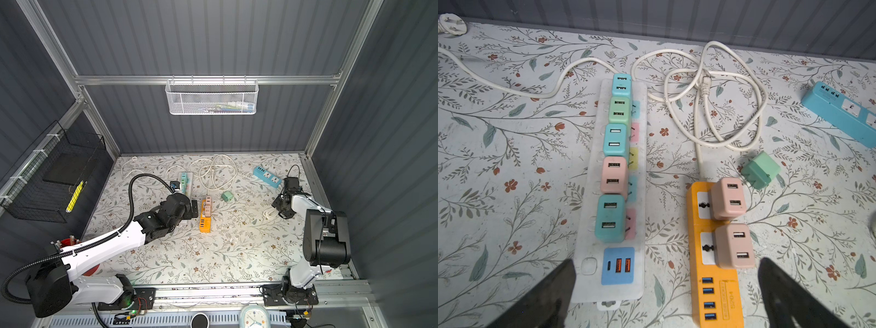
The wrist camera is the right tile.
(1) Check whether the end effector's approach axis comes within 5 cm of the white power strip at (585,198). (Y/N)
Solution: N.
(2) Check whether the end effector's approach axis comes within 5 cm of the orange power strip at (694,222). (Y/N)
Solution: N.
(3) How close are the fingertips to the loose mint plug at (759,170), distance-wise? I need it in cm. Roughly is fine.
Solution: 24
